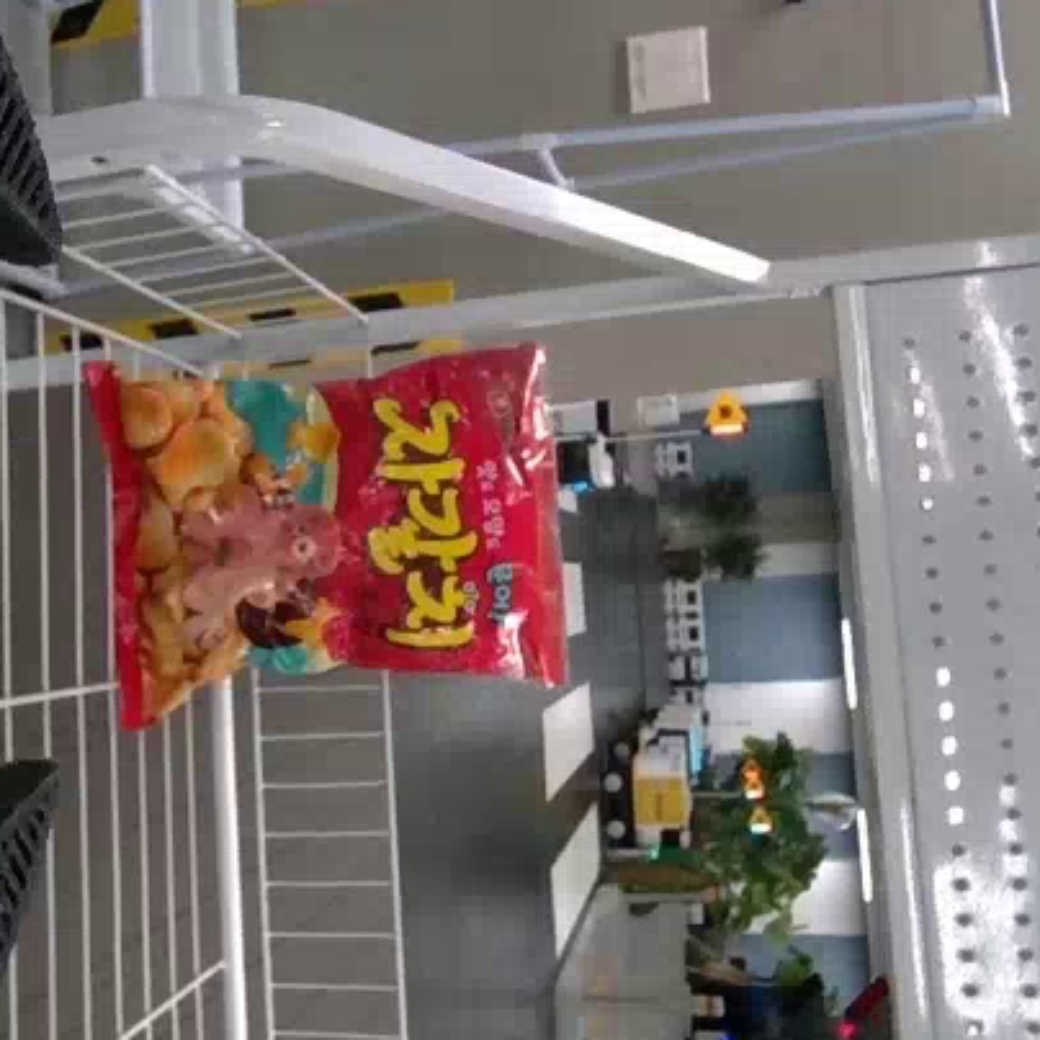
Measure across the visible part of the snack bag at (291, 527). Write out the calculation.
Real size ≈ 21.7 cm
Opposite edges: (117, 545), (555, 500)
Apparent size = √((555 - 117)² + (545 - 500)²) = 440 px
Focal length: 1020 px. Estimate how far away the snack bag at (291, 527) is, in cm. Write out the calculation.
Depth = focal length · real size / apparent size = 1020 · 21.7 / 440 = 50.3 cm
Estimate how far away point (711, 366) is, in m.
1.998
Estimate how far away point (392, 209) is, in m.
1.640
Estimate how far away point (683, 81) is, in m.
1.537
